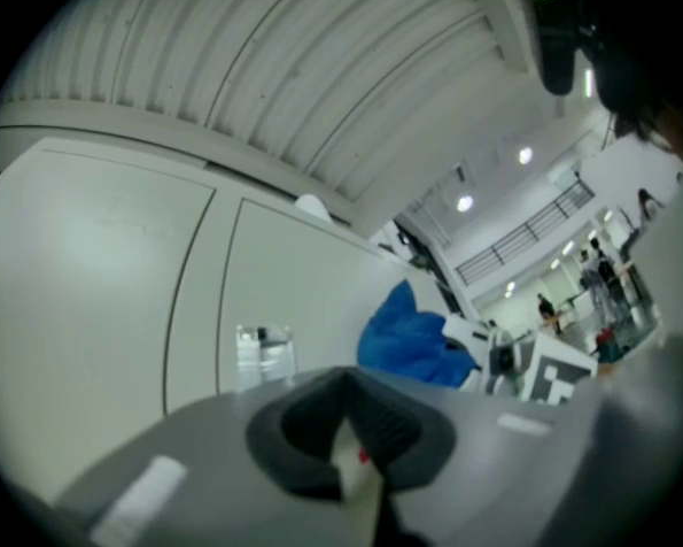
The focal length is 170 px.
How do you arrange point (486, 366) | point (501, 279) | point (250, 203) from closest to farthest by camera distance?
point (486, 366) < point (250, 203) < point (501, 279)

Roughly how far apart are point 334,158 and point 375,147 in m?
0.316

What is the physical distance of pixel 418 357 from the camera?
0.110m

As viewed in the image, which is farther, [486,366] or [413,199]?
[413,199]

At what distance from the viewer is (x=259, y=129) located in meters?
0.856

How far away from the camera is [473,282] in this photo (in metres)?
4.622

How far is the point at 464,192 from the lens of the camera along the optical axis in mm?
3753

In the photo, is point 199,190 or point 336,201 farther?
point 336,201

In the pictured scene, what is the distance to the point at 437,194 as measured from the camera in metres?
3.800

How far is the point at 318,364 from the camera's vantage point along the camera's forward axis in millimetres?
134

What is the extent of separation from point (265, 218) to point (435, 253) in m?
5.548

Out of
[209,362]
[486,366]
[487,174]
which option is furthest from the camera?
[487,174]

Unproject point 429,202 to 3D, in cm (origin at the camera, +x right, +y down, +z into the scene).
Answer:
(224.3, -182.0, 398.8)

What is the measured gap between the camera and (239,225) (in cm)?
15.6

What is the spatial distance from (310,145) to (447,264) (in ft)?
16.282

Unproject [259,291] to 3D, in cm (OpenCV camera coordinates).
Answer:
(-6.8, 1.5, 13.6)

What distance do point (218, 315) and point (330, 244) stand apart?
0.562ft

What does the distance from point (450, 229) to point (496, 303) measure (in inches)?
111.06

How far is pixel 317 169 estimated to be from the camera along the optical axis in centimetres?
118.6

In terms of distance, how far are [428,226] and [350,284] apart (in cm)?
519.5

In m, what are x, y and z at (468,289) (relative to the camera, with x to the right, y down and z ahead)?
(3.961, 0.452, 4.660)

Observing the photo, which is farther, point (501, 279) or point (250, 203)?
point (501, 279)

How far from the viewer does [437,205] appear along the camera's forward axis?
4077 mm
